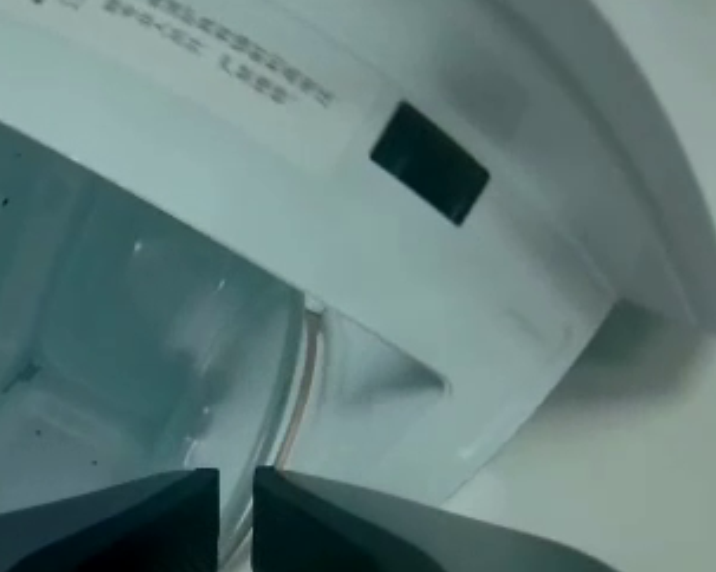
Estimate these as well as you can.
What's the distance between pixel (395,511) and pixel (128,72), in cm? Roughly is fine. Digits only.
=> 11
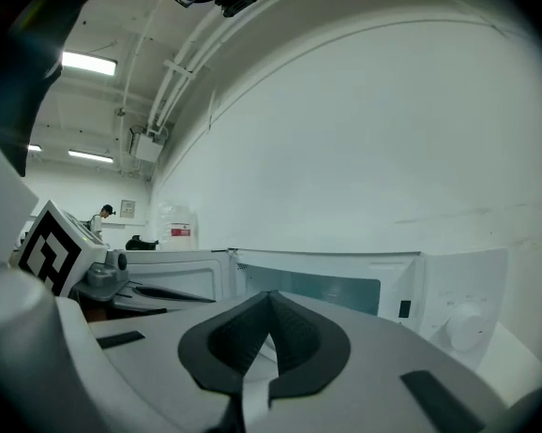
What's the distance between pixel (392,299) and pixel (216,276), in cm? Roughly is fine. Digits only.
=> 32
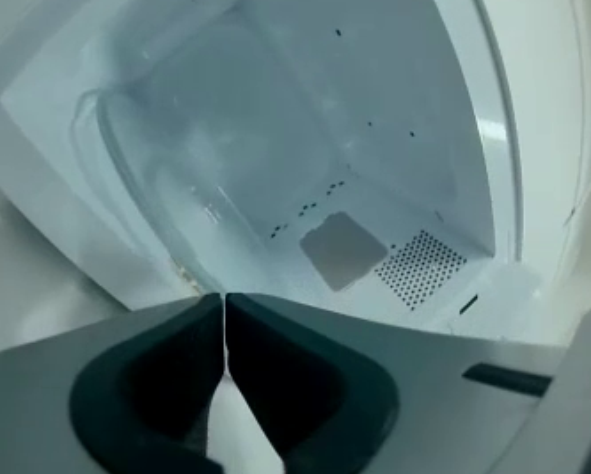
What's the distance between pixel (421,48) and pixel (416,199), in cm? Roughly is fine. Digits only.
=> 16
